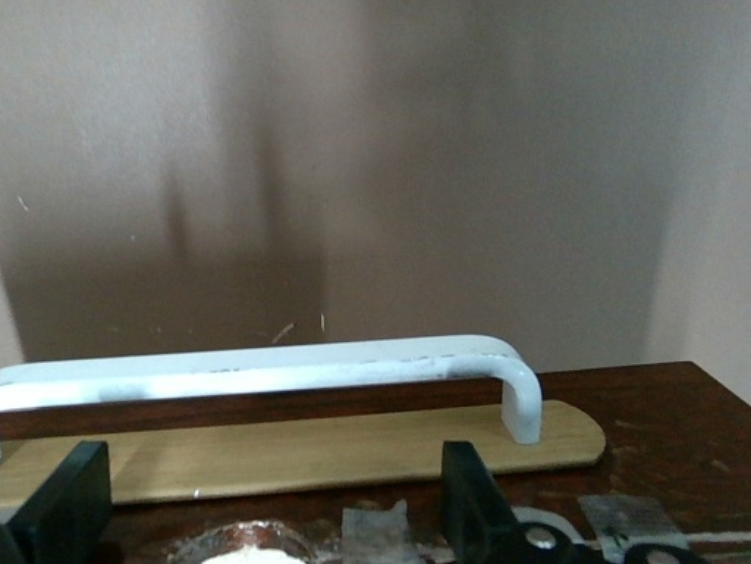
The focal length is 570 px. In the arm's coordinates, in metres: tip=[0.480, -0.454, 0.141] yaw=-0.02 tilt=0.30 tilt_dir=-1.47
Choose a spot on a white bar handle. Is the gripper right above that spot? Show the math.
White bar handle: pixel (307, 367)
Going straight down, the gripper lands at: (278, 458)
Offset right in the image ≈ 0.008 m
Offset up in the image ≈ 0.028 m
Image right, in the arm's axes = (cos(yaw), sin(yaw)) = (cos(-0.02), sin(-0.02)) = (1.000, -0.020)
Image up, in the arm's axes = (-sin(yaw), cos(yaw)) = (0.020, 1.000)
Move = offset right × image right + offset up × image up = 0.008 × (1.000, -0.020) + 0.028 × (0.020, 1.000) = (0.009, 0.028) m
Target = tip + move = (0.480, -0.454) + (0.009, 0.028) = (0.489, -0.426) m
Length of the move = √(0.009² + 0.028²) = 0.029 m
Lined up (within 0.02 m)? 0.029 ≥ 0.02, so no
